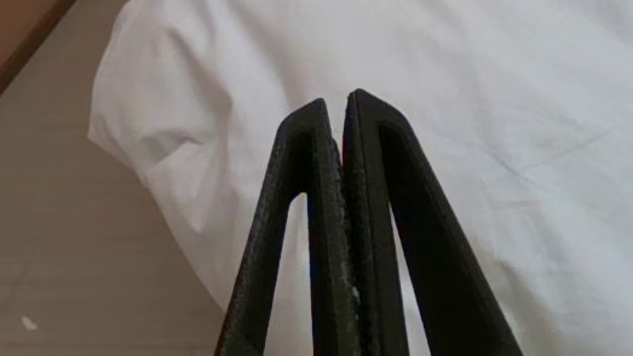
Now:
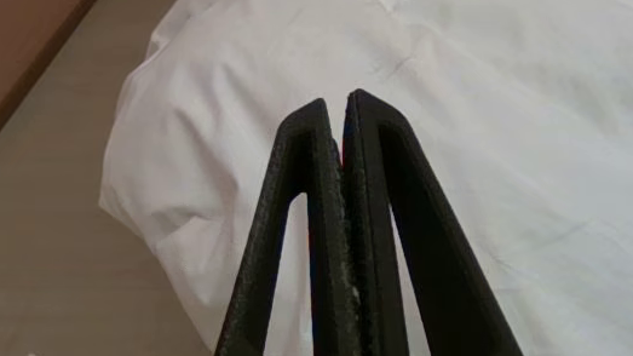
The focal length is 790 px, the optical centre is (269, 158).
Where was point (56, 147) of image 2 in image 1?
[53, 115]
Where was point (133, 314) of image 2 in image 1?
[129, 280]
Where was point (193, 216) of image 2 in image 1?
[185, 140]
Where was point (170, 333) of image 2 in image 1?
[169, 295]
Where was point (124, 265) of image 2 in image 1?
[120, 232]
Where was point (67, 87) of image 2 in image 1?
[65, 57]
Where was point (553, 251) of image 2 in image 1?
[572, 161]
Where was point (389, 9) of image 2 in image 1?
out of view
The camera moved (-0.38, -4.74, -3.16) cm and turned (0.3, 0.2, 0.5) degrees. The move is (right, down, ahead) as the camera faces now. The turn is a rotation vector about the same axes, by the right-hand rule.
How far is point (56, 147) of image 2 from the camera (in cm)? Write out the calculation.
In image 1: (53, 115)
Lens distortion: small
With the camera's turn undone = (53, 115) rotated by (-0.3, -0.2, -0.5) degrees = (50, 121)
Disparity in y = 121 - 147 = -26 px
Pixels from centre = 121 - 158 = -37 px
Depth = (focal length * move down - pixels from centre * move ahead) / disparity = (790 * (-4.74) - (-37) * (-3.16)) / (-26) = (-3744.6 - 116.92) / (-26) = -3861.52 / (-26) = 148.5 cm
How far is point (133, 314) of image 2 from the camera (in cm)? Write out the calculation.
In image 1: (129, 280)
Lens distortion: small
With the camera's turn undone = (129, 280) rotated by (-0.3, -0.2, -0.5) degrees = (127, 286)
Disparity in y = 286 - 314 = -28 px
Pixels from centre = 286 - 158 = 128 px
Depth = (focal length * move down - pixels from centre * move ahead) / disparity = (790 * (-4.74) - 128 * (-3.16)) / (-28) = (-3744.6 - (-404.48)) / (-28) = -3340.12 / (-28) = 119.3 cm
